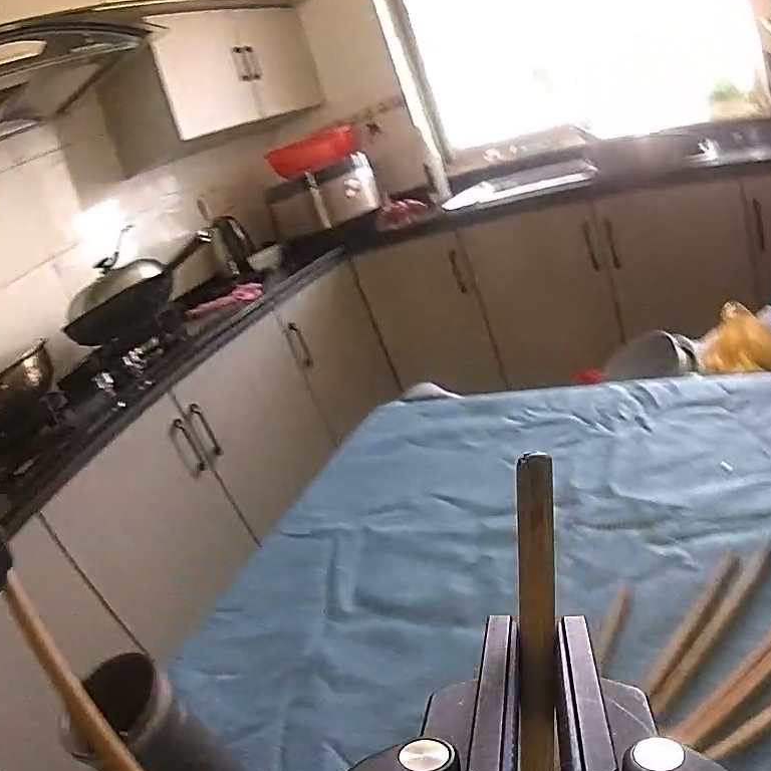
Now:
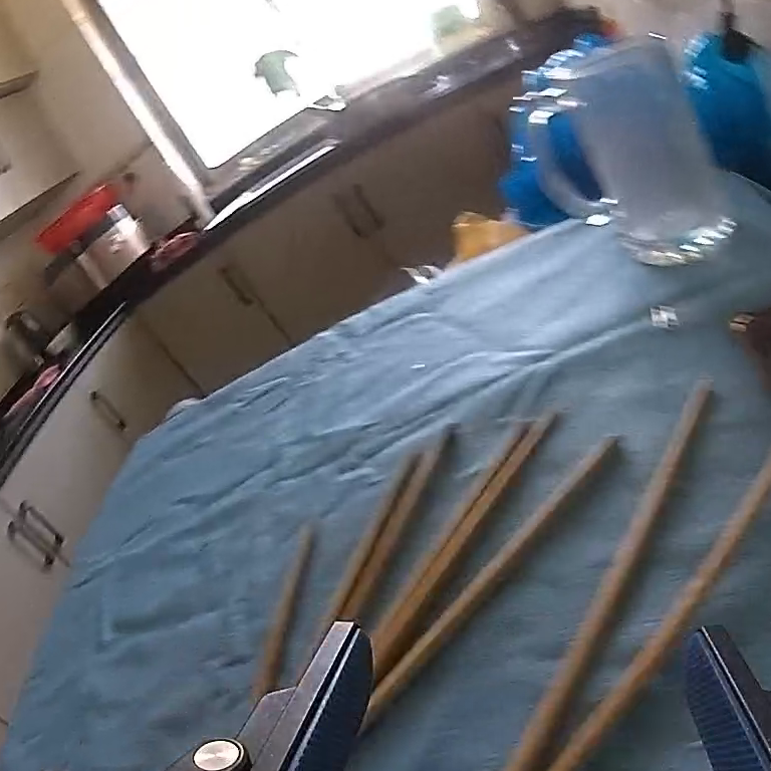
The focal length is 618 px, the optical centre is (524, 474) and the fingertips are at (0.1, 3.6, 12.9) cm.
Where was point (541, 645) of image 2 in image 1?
out of view
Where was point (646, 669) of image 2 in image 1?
out of view
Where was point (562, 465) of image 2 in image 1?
out of view
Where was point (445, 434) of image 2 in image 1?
[765, 549]
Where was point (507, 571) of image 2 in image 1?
out of view
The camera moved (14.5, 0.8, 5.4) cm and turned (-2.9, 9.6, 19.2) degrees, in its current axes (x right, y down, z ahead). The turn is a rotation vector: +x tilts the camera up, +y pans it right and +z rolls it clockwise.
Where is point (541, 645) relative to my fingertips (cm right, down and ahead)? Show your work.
Same point in image 1: out of view, so can't triangulate
Estimated depth ≈ 24.1 cm
Right of the camera = (x − centre x) × depth ÷ focal length = (541 − 524) × 24.1 ÷ 618 = 0.7 cm
Down from the camera = (y − centre y) × depth ÷ focal length = (645 − 474) × 24.1 ÷ 618 = 6.7 cm
From the fingertips = (right, down, depth) − fingertips = (0.7, 6.7, 24.1) − (0.1, 3.6, 12.9) = (0.6, 3.1, 11.2) cm
Is that point where the fingertips would close? no
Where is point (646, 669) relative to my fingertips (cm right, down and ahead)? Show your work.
Same point in image 1: out of view, so can't triangulate
Estimated depth ≈ 21.0 cm
Right of the camera ≈ 4.3 cm
Down from the camera ≈ 6.9 cm
From the fingertips = (right, down, depth) − fingertips = (4.3, 6.9, 21.0) − (0.1, 3.6, 12.9) = (4.2, 3.3, 8.1) cm
Is that point where the fingertips would close? no
